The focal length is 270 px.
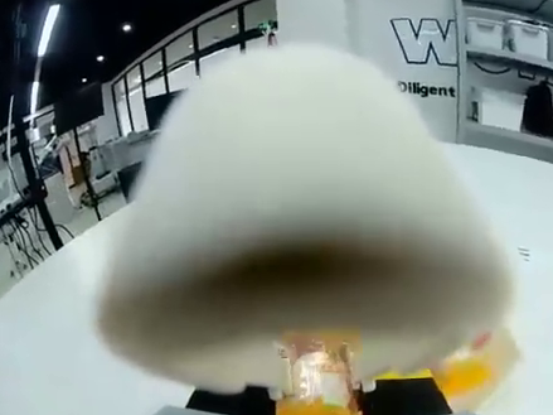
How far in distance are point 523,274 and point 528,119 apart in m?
2.08

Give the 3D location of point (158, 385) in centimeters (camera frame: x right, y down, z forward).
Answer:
(-9.9, 13.3, 15.8)

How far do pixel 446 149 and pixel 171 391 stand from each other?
80.2 cm

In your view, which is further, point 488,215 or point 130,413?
point 488,215

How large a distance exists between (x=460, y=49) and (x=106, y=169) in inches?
197.51

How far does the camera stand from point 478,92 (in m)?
1.41

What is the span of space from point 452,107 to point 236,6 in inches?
119.01

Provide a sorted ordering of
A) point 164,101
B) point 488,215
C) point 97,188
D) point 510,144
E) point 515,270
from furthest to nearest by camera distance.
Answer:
point 97,188 → point 164,101 → point 510,144 → point 488,215 → point 515,270

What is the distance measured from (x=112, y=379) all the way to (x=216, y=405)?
183 millimetres

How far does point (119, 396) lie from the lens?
0.480 ft

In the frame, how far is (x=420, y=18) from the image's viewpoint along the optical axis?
5.352 ft

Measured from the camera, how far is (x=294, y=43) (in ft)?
7.00

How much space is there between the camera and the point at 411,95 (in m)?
1.99

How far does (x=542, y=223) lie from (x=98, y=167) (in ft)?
16.83

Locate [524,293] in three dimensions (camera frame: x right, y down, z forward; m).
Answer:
(0.235, 0.078, 0.160)

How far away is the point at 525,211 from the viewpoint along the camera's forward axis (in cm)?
28.5

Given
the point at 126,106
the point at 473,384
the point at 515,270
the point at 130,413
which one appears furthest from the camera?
the point at 126,106

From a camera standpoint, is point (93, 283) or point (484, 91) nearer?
point (93, 283)

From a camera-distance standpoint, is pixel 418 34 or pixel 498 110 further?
pixel 418 34

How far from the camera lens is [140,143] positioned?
247.5 centimetres

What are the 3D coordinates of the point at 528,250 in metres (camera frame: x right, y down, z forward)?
(0.301, 0.045, 0.210)

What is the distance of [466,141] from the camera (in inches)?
62.25

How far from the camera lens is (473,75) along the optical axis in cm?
158.7
